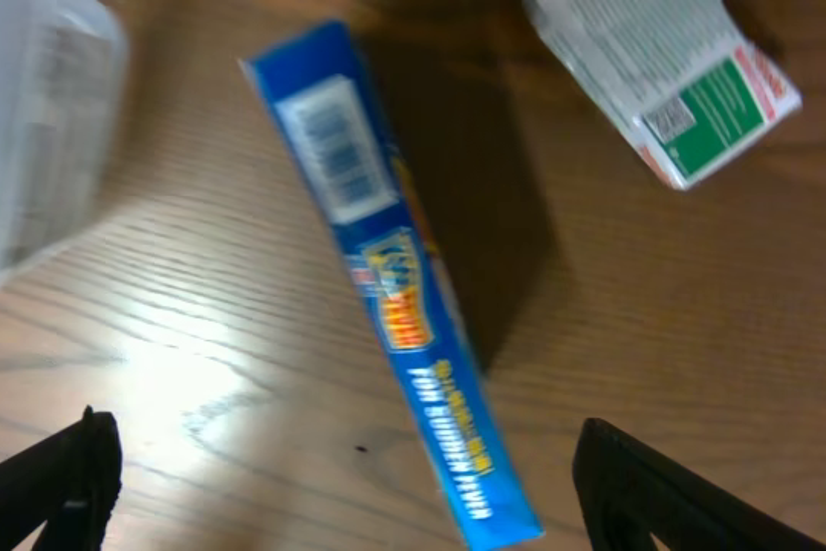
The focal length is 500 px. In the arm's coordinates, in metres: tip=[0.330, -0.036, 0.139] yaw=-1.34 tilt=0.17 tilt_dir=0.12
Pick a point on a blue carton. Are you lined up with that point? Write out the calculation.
Blue carton: at (311, 81)
Going straight down, the gripper lands at: (341, 265)
Gap right in the picture: about -0.009 m
Gap up in the picture: about 0.073 m
Picture right, in the arm's axes = (cos(yaw), sin(yaw)) = (cos(-1.34), sin(-1.34)) = (0.229, -0.973)
Picture up, in the arm's axes = (-sin(yaw), cos(yaw)) = (0.973, 0.229)
Move = gap right * picture right + gap up * picture up = -0.009 * (0.229, -0.973) + 0.073 * (0.973, 0.229) = (0.069, 0.025) m
Goal = tip + move = (0.330, -0.036) + (0.069, 0.025) = (0.399, -0.011) m
Distance to move = sqrt(0.069^2 + 0.025^2) = 0.073 m
Lined up (within 0.02 m)? 0.073 >= 0.02, so no
